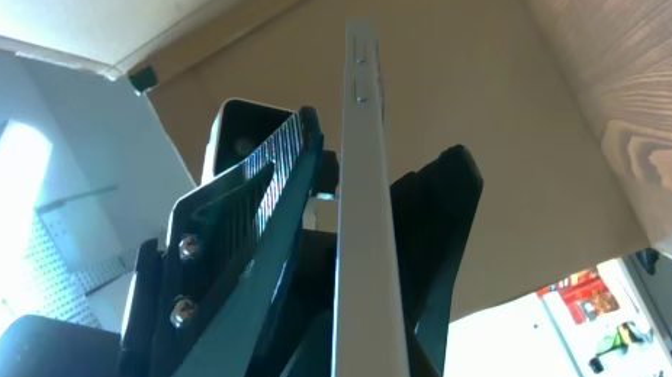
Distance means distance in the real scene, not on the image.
range pixel (93, 280) to pixel (6, 70) = 1.16 metres.
range pixel (83, 142) to pixel (518, 277) = 2.50 metres.
range pixel (576, 353) to pixel (613, 271) = 0.54 metres.
pixel (16, 80) z distance from camera = 2.47 metres.
